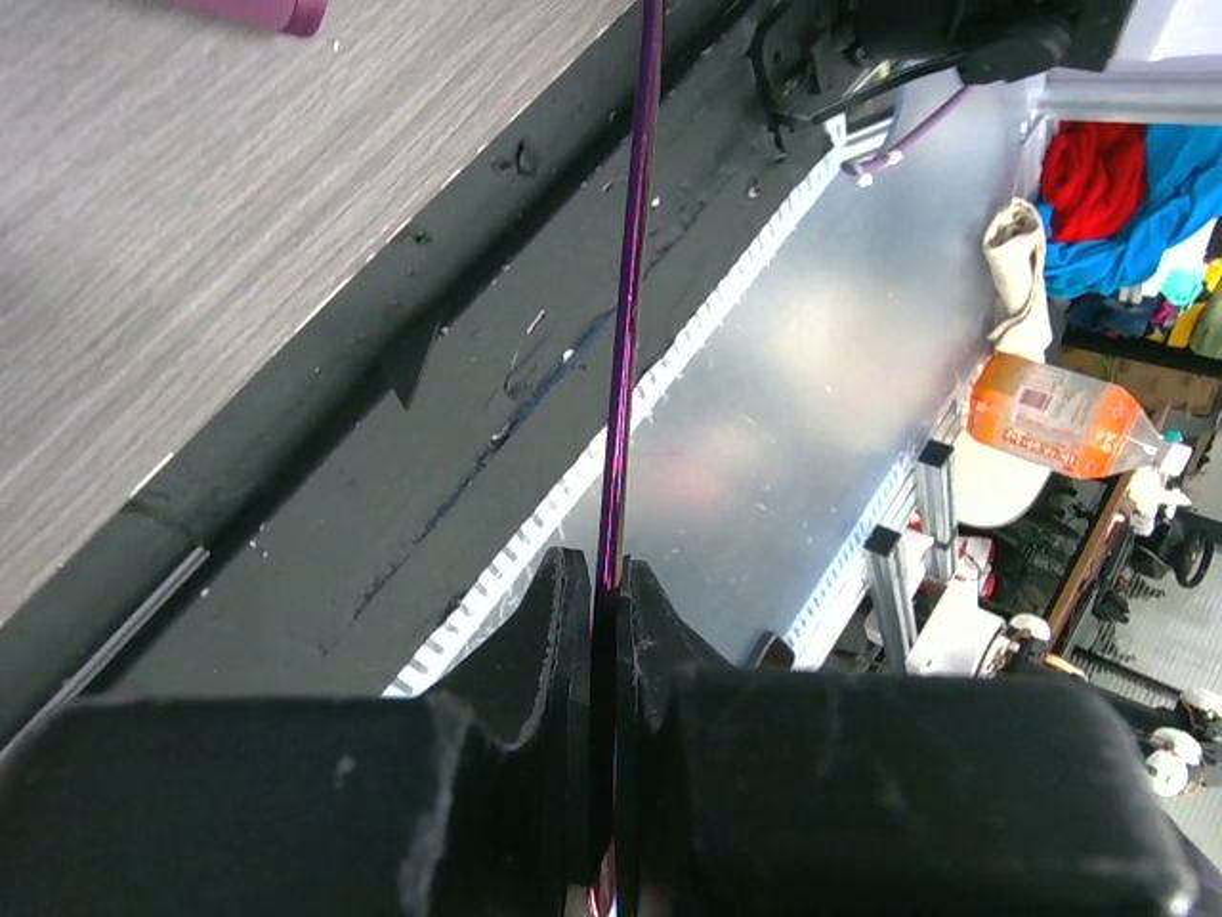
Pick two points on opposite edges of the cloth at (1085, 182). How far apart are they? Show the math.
Real size ~ 10.5 cm
Opposite edges: (1041, 182), (1144, 182)
Size in the image = 1144 - 1041 = 103 px
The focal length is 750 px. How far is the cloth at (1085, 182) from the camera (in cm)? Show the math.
Distance = focal length * real size / size in the image = 750 * 10.5 / 103 = 76.5 cm
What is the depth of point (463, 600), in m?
0.355
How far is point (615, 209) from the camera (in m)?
0.346
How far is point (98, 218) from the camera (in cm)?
20.3
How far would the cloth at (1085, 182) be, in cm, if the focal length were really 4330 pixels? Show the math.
Distance = focal length * real size / size in the image = 4330 * 10.5 / 103 = 441.4 cm
